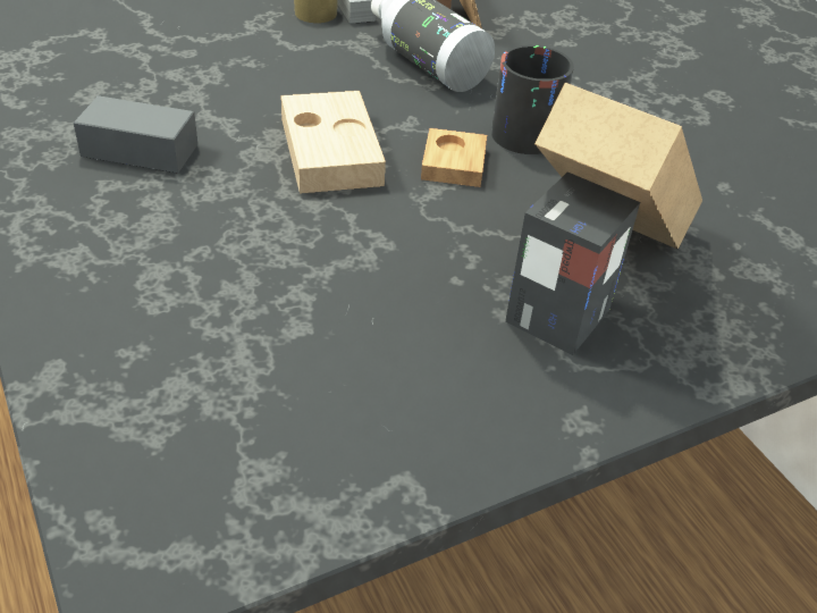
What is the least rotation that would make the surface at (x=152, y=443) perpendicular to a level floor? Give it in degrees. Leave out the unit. 90
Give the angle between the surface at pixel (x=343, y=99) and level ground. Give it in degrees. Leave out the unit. 0
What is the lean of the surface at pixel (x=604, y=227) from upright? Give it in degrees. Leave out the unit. 90
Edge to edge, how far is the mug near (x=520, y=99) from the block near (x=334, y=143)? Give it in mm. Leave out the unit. 126
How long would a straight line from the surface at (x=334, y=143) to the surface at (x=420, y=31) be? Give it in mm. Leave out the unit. 201
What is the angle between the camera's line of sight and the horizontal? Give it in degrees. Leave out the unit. 43
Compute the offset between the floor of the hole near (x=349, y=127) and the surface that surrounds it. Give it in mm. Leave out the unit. 4
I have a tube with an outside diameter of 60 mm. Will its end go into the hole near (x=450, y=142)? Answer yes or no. No.
